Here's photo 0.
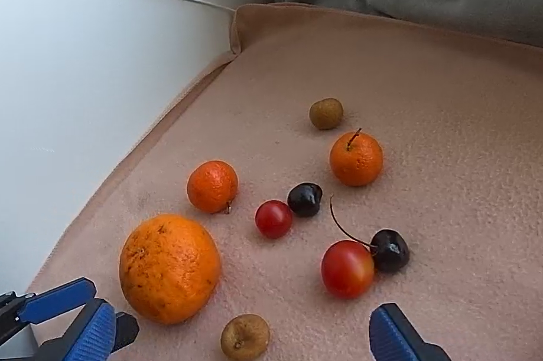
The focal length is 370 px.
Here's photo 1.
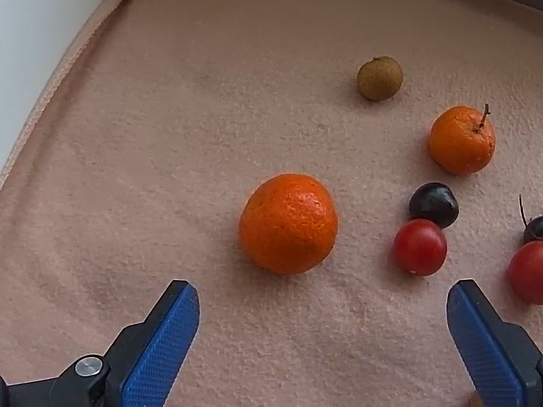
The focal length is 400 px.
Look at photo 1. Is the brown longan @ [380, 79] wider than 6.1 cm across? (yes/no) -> No
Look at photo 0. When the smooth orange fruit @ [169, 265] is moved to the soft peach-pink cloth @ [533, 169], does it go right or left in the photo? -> Right
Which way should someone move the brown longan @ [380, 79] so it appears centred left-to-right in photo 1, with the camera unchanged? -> Left
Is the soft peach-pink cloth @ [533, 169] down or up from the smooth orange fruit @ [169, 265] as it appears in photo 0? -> Up
